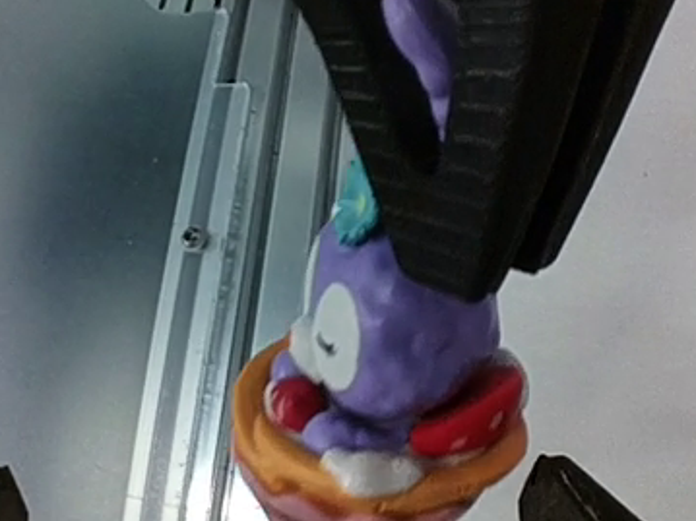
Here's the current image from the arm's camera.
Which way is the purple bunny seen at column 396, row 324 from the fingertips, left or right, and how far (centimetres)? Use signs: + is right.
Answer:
+1.6
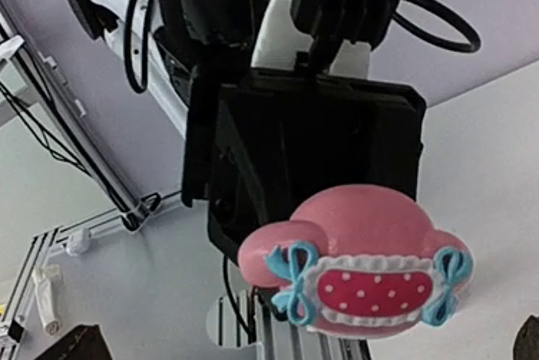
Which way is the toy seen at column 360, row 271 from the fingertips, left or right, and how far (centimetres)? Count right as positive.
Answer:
+1.1
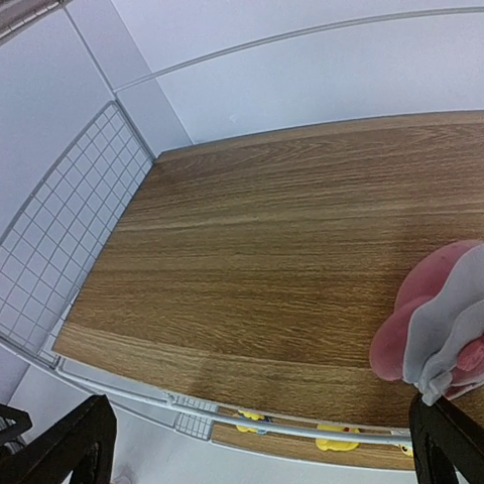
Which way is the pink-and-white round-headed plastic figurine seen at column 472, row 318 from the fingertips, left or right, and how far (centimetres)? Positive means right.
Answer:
+4.6
